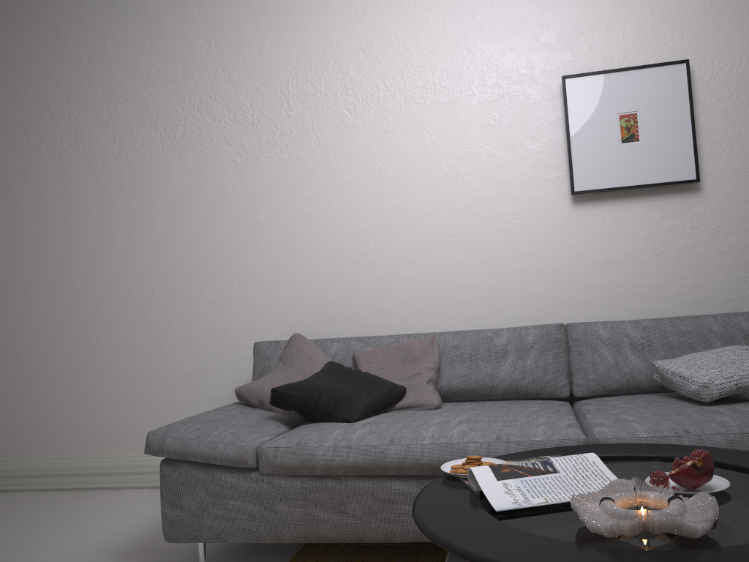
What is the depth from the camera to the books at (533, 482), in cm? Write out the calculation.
Edge pixels: (475, 491), (610, 471)
Actual size parallel to the image plane ≈ 32.1 cm
Size in the image = √((610 - 475)² + (491 - 471)²) = 136 px
Focal length ≈ 650 px
Depth = focal length × actual size / size in the image = 650 × 32.1 / 136 = 153.4 cm
